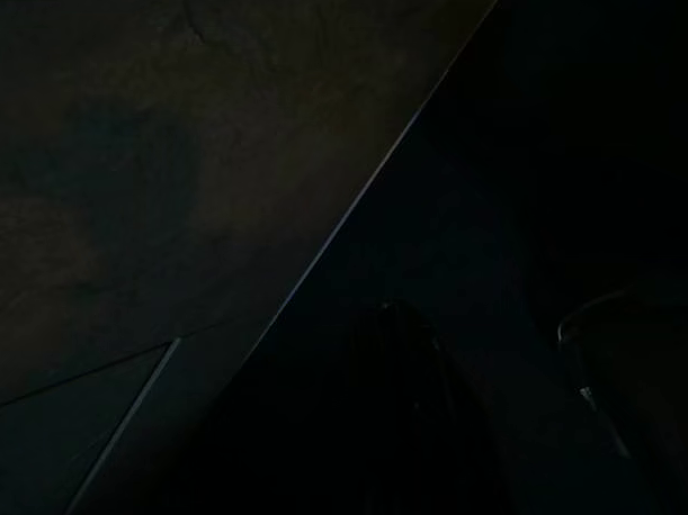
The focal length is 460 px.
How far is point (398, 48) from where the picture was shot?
1.208 ft

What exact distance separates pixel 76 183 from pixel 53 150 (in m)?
0.02

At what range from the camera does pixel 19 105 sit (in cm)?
14.1

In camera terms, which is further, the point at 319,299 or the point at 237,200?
the point at 319,299

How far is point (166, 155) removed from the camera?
0.694ft

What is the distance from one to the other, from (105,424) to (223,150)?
0.26m

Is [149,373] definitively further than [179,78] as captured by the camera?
Yes

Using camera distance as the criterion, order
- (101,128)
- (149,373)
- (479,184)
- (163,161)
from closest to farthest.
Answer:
(101,128) < (163,161) < (149,373) < (479,184)

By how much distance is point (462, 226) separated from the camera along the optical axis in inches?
24.21

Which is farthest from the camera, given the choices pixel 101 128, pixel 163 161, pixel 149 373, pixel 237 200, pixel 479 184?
pixel 479 184

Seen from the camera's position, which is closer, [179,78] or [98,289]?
[179,78]

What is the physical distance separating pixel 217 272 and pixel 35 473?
18.5cm

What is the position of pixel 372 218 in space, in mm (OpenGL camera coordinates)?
(39, 54, -633)

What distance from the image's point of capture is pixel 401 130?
22.32 inches

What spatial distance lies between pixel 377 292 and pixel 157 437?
0.33 meters

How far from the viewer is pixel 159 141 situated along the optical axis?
201mm

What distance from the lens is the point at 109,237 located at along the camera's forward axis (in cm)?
21.7

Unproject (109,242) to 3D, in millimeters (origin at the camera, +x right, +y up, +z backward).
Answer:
(-112, 7, -219)

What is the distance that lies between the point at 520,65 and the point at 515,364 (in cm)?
38.6

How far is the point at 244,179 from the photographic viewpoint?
29.2 centimetres

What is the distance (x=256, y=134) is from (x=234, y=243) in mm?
104

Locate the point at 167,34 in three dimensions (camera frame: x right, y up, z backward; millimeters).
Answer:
(-65, 82, -168)

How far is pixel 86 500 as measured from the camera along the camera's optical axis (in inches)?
17.91
